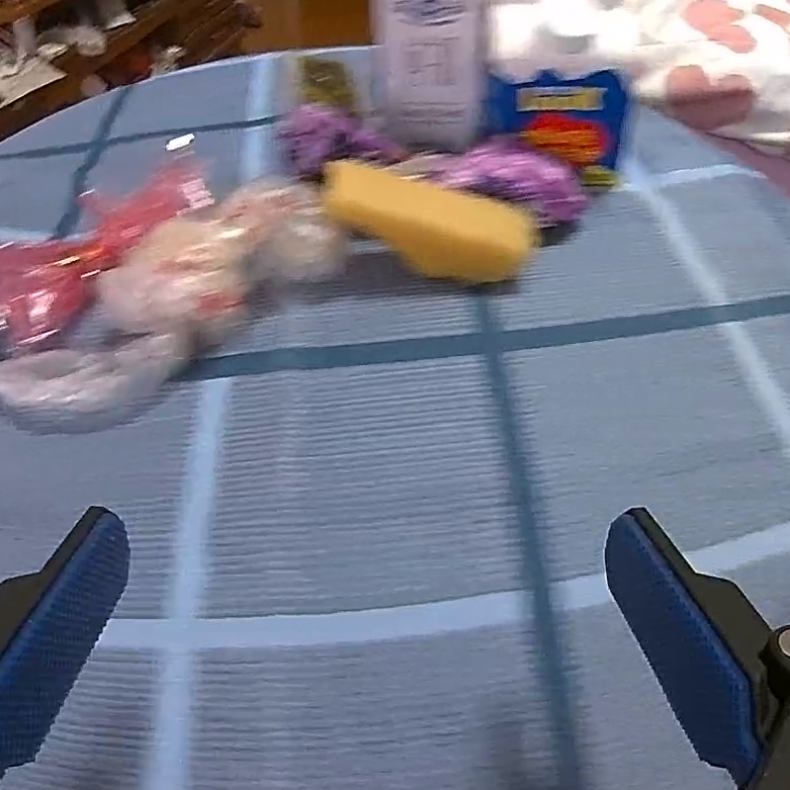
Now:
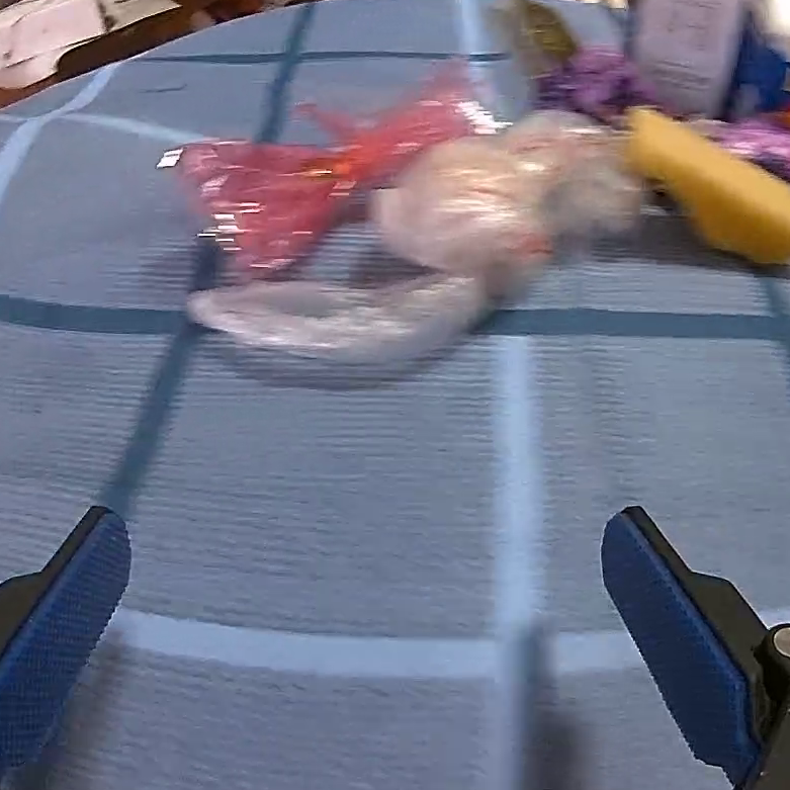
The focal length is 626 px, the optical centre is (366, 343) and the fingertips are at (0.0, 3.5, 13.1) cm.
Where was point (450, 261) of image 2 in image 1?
[148, 324]
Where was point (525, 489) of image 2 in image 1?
[205, 502]
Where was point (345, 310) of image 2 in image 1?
[78, 370]
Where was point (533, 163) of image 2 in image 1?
[233, 229]
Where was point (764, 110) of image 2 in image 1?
[502, 133]
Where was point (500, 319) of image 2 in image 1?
[204, 365]
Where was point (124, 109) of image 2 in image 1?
out of view
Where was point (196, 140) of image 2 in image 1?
out of view
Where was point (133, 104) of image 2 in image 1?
out of view
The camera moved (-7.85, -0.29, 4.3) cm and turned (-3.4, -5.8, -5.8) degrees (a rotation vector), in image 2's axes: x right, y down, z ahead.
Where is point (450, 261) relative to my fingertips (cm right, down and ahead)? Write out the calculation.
Match in image 1: (148, 324)
Lens distortion: small
Without the rotation = (148, 324) rotated by (3.4, 5.8, 5.8) degrees = (221, 270)
Disparity in x = 221 − 450 = -229 px
Pixels from centre = 221 − 366 = -145 px
Depth = (focal length × move right − pixels from centre × move ahead) / disparity = (626 × (-7.85) − (-145) × 4.3) / (-229) = (-4914.1 − (-623.5)) / (-229) = -4290.6 / (-229) = 18.7 cm
Right of the camera = (x − centre x) × depth / focal length = (450 − 366) × 18.7 / 626 = 2.5 cm
Down from the camera = (y − centre y) × depth / focal length = (261 − 343) × 18.7 / 626 = -2.4 cm
Offset = (right, down, depth) − fingertips = (2.5, -2.4, 18.7) − (0.0, 3.5, 13.1) = (2.5, -5.9, 5.6) cm
Between the fingers? no
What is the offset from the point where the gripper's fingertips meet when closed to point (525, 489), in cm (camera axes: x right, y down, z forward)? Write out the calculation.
Match in image 1: (205, 502)
Lens distortion: small
Without the rotation = (205, 502) rotated by (3.4, 5.8, 5.8) degrees = (260, 447)
Disparity in x = 260 − 525 = -265 px
Pixels from centre = 260 − 366 = -106 px
Depth = (focal length × move right − pixels from centre × move ahead) / disparity = (626 × (-7.85) − (-106) × 4.3) / (-265) = (-4914.1 − (-455.8)) / (-265) = -4458.3 / (-265) = 16.8 cm
Right of the camera ≈ 4.5 cm
Down from the camera ≈ 4.1 cm
Offset = (right, down, depth) − fingertips = (4.5, 4.1, 16.8) − (0.0, 3.5, 13.1) = (4.5, 0.6, 3.7) cm
Between the fingers? no
